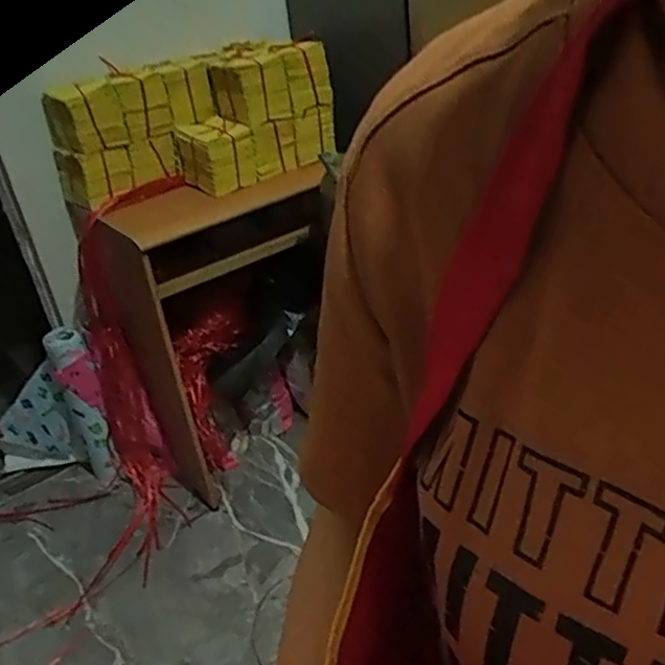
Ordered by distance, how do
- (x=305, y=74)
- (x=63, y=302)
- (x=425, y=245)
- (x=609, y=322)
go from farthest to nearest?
(x=63, y=302) > (x=305, y=74) > (x=425, y=245) > (x=609, y=322)

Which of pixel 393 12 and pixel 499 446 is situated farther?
pixel 393 12

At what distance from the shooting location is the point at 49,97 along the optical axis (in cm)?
161.4

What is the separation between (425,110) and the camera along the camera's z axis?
219 mm

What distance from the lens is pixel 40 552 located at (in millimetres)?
1822

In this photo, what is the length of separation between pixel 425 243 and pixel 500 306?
4.0cm

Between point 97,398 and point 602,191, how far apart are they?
1883 mm

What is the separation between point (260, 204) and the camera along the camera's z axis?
176.8cm

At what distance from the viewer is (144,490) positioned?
1.99 meters

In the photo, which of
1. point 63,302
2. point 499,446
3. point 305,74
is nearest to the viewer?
point 499,446

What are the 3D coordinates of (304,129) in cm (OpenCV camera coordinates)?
(-7.3, -53.9, 176.4)

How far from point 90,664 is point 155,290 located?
854 millimetres

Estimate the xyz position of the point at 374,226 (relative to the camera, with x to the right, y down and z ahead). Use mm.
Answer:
(15, -38, 235)

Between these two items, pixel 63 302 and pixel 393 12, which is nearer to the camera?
pixel 393 12

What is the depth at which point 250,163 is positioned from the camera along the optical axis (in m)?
1.70

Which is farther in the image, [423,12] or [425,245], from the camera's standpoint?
[423,12]

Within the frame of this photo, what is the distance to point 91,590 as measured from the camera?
1688 millimetres

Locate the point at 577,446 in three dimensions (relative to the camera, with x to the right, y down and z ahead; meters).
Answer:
(0.064, 0.030, 0.175)

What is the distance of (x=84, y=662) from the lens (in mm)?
1501

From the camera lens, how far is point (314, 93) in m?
1.75

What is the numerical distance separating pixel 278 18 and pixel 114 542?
178.4 centimetres

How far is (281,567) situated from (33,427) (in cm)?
90.3

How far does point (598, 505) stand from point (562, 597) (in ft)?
0.09
